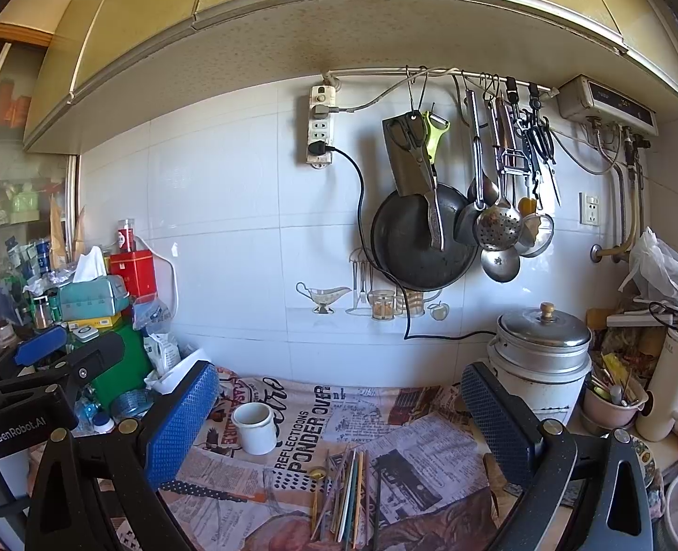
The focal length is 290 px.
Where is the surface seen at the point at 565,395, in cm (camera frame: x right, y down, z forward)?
(43.8, 22.8, 39.4)

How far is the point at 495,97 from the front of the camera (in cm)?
48.5

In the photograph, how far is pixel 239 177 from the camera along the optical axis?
26.17 inches

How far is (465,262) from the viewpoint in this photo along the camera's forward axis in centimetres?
58.4

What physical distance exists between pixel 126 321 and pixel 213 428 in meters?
0.375

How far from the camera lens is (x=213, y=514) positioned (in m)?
0.344

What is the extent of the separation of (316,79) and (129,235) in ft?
2.213

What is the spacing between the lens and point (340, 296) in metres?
0.688

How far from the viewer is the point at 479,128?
0.513 m

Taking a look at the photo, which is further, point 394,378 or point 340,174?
point 394,378

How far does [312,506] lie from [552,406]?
19.20 inches

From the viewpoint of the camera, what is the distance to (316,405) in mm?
713

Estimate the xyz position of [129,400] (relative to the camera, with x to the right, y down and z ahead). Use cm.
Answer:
(-53.4, 31.5, 54.1)

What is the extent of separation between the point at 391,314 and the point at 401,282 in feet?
0.353

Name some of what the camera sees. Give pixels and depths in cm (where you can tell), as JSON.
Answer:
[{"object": "white cup", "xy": [254, 426], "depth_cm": 50.1}, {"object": "small gold spoon", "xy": [318, 474], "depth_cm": 46.7}, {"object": "white thermos", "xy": [674, 387]}, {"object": "steel pot", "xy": [540, 349], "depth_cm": 42.5}]

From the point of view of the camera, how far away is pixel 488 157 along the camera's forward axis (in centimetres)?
52.1

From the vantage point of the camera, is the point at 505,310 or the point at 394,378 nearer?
the point at 505,310

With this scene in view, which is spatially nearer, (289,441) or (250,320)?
(289,441)
